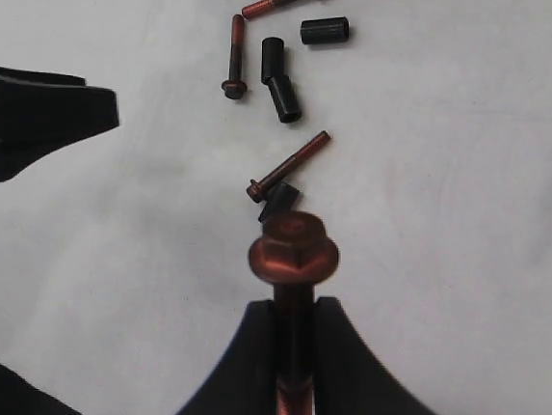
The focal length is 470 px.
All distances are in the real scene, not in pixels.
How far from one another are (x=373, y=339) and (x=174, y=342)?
0.149m

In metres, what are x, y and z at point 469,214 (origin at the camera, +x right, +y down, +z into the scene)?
(0.118, 0.004, 0.288)

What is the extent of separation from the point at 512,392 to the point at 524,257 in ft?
0.247

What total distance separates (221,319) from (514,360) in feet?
0.624

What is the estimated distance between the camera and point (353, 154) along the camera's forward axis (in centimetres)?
32.2

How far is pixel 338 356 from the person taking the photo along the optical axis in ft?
0.290

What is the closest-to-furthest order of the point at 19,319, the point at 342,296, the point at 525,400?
1. the point at 525,400
2. the point at 342,296
3. the point at 19,319

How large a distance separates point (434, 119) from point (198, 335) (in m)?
0.224

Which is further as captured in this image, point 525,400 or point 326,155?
point 326,155

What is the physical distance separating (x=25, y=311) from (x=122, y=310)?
0.104m

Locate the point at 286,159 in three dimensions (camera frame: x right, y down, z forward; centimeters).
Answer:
(0.7, -3.4, 33.4)

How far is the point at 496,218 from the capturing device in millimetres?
282

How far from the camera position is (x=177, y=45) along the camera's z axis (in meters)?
0.392

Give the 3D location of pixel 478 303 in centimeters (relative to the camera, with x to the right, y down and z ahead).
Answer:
(11.9, 5.6, 28.1)

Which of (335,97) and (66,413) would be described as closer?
(335,97)

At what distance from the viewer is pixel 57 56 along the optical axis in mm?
449

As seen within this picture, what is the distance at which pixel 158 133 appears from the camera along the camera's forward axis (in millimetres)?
391

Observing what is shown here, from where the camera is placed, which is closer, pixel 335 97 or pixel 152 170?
pixel 335 97

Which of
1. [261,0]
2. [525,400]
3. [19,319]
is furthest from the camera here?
[19,319]

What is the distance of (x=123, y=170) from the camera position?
401 mm

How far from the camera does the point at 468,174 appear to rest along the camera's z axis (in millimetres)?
291

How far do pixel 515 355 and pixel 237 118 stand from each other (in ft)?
0.793

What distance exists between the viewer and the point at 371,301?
0.306m
